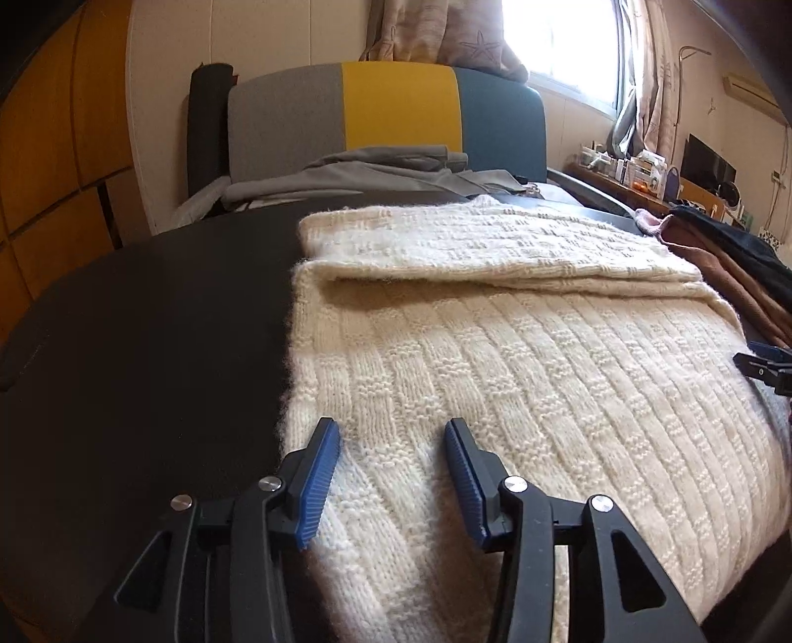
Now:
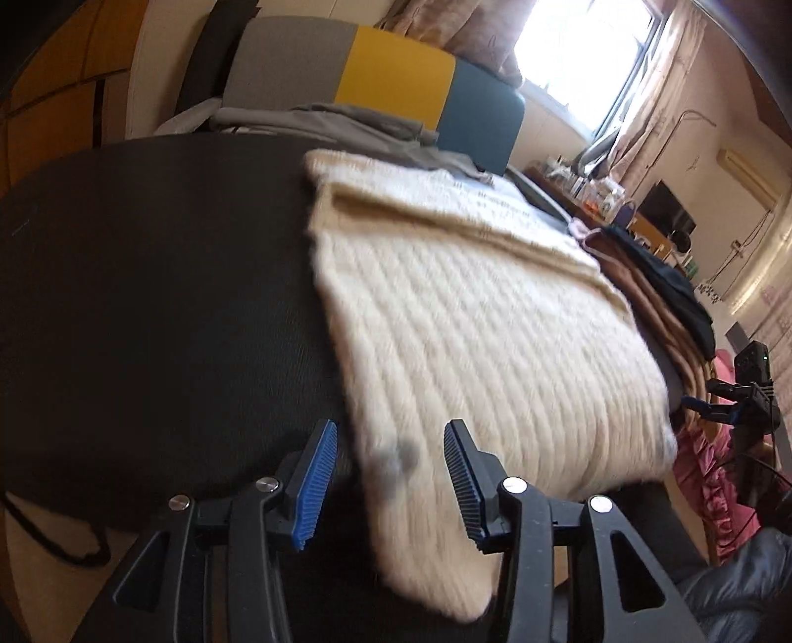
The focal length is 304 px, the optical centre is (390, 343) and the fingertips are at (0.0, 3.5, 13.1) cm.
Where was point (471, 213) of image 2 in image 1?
[541, 254]
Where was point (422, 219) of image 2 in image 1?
[471, 284]
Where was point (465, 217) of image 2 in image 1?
[535, 263]
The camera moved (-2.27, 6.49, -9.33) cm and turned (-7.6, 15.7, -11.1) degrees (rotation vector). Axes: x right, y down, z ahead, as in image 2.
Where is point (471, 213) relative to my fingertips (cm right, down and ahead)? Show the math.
Match in image 1: (541, 254)
Lens distortion: too large to triangulate
Depth by eye ≈ 29.3 cm
Right of the camera ≈ 8.6 cm
Down from the camera ≈ -13.7 cm
From the fingertips = (right, down, depth) − fingertips = (8.6, -13.7, 29.3) − (0.0, 3.5, 13.1) = (8.6, -17.2, 16.2) cm
Would closing now pinch that exact spot? no
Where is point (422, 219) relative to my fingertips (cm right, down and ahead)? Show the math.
Match in image 1: (471, 284)
Lens distortion: too large to triangulate
Depth by eye ≈ 27.2 cm
Right of the camera ≈ 3.1 cm
Down from the camera ≈ -11.8 cm
From the fingertips = (right, down, depth) − fingertips = (3.1, -11.8, 27.2) − (0.0, 3.5, 13.1) = (3.1, -15.3, 14.1) cm
Would closing now pinch that exact spot? no
